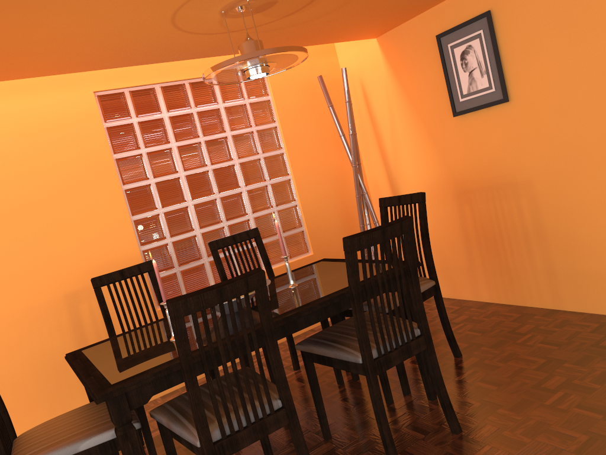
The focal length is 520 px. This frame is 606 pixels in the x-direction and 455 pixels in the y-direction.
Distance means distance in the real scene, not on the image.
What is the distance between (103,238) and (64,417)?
122 centimetres

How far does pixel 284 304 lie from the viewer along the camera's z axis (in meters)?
1.92

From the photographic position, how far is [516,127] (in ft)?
8.72

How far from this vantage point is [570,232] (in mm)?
2564

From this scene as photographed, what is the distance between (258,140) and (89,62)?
1.25 m

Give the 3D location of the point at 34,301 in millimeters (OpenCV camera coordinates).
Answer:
(-1358, 372, 2649)

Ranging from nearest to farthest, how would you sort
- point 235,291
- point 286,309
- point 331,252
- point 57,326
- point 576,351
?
point 235,291 < point 286,309 < point 576,351 < point 57,326 < point 331,252

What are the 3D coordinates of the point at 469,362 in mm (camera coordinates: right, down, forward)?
(761, 615, 2396)

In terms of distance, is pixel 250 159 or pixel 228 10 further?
pixel 250 159

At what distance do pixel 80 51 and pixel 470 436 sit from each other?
2079 mm

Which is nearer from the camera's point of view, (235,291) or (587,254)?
(235,291)

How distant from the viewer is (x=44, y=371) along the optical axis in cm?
266

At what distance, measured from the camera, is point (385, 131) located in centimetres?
347

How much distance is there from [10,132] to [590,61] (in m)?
2.74

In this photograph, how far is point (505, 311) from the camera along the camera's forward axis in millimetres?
2900

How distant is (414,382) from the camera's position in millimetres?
2335

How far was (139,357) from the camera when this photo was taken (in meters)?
1.72

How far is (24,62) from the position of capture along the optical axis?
2.08 meters

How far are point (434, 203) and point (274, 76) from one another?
1.31 meters

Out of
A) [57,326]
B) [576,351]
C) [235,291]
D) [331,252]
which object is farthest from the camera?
[331,252]

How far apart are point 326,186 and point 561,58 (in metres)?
1.65

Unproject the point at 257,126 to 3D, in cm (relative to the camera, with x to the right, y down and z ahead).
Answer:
(-29, -64, 334)

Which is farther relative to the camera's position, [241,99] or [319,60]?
[319,60]
